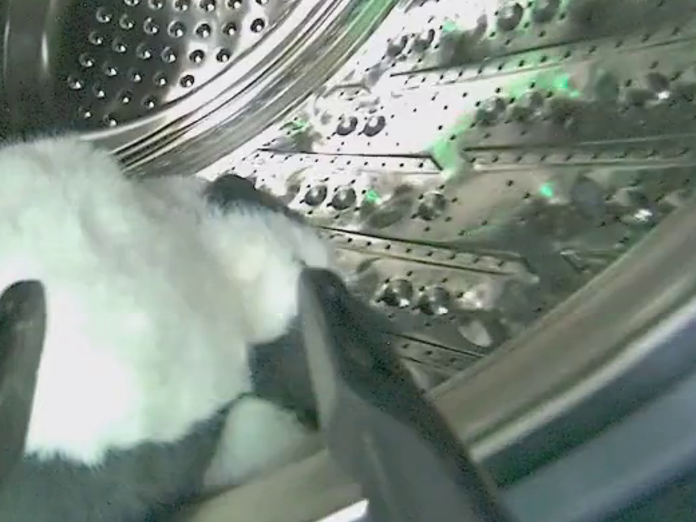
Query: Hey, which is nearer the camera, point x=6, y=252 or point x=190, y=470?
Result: point x=6, y=252
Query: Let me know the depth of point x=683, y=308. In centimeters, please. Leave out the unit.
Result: 15
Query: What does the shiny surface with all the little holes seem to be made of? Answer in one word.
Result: Metal
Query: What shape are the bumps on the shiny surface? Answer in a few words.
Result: Small and rounded
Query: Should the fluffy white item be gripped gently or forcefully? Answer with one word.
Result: Gently
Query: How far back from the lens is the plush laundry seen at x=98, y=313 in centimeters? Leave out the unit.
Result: 14
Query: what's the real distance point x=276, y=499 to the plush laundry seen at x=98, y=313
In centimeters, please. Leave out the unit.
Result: 6
